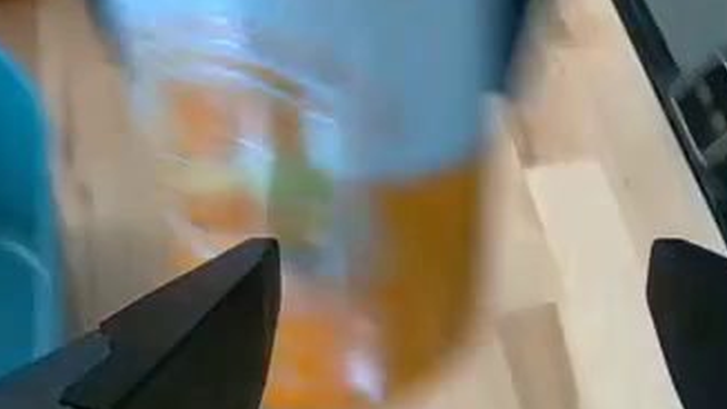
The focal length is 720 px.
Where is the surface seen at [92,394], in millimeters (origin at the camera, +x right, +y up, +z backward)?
(-23, -16, -63)

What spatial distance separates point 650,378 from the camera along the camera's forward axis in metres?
0.326

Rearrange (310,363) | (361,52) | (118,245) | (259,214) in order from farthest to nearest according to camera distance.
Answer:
(118,245)
(310,363)
(259,214)
(361,52)

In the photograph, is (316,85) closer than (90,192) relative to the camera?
Yes

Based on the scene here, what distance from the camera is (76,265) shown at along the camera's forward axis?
12.26 inches

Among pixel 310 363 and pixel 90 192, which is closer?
pixel 310 363

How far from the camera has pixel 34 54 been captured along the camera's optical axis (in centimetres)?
35.0

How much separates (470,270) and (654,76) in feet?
0.999

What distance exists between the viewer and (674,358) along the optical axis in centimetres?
9.8

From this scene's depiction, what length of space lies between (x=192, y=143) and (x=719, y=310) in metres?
0.083

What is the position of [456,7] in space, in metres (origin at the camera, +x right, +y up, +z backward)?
(0.014, 0.030, -0.106)

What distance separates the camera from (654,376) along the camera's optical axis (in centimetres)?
32.7

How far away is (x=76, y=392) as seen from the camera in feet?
0.210

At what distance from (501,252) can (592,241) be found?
4.8 cm

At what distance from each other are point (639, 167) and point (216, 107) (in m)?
0.310

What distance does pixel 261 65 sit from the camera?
108 mm

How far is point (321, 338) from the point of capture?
14.4 centimetres
